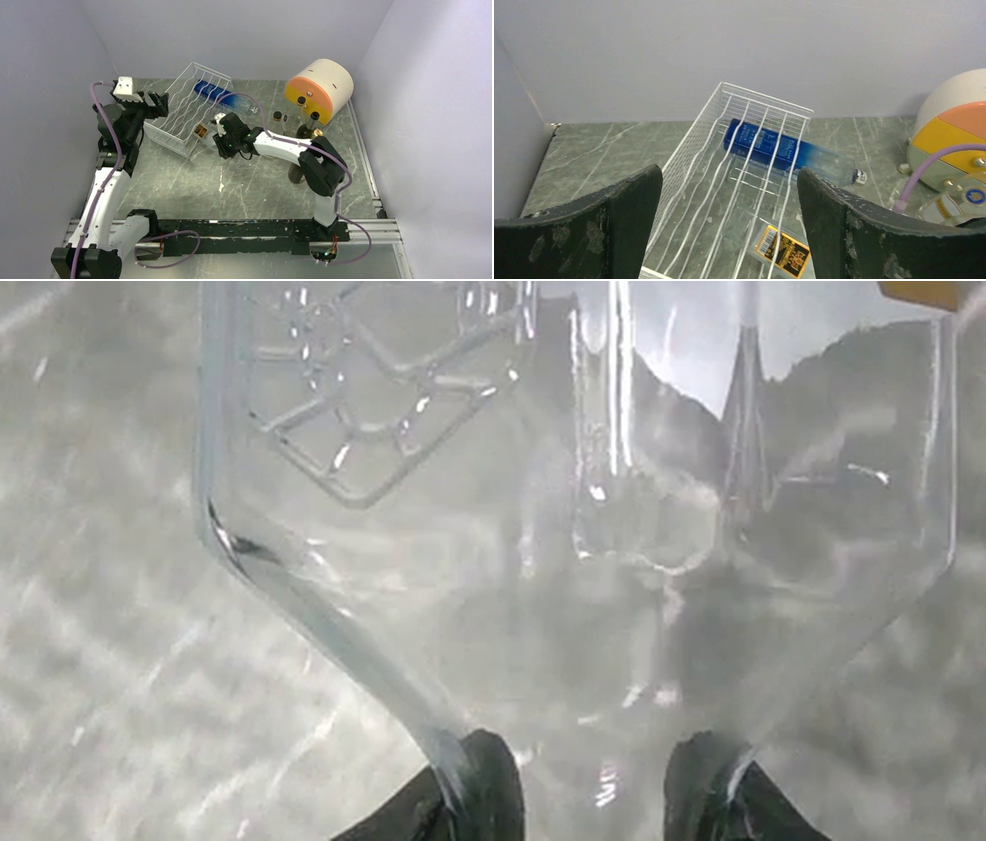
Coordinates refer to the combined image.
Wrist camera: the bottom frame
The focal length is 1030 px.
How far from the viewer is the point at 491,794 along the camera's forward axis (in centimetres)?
10.9

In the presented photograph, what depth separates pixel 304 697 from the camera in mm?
218

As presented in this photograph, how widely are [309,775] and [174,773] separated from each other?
31 millimetres

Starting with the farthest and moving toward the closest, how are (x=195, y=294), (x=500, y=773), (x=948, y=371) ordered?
1. (x=195, y=294)
2. (x=948, y=371)
3. (x=500, y=773)

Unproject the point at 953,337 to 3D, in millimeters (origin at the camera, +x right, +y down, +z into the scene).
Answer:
(79, -39, 170)

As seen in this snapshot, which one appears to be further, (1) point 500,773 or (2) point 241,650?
(2) point 241,650

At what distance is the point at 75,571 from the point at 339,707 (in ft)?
0.21

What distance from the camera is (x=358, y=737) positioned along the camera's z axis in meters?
0.22

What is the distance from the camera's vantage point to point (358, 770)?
216 mm

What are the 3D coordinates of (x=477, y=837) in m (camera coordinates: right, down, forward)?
(-0.001, 0.029, 0.108)

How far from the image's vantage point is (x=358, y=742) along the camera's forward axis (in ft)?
0.71

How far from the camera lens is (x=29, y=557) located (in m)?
0.23

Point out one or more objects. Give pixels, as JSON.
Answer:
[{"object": "clear wine bottle", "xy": [581, 428]}]

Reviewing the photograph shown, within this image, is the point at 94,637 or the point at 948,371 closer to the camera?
the point at 948,371

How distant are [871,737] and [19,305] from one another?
189 millimetres

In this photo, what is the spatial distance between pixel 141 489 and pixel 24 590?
0.120 ft

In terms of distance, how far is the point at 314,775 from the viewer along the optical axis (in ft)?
0.72

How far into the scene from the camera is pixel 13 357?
228mm
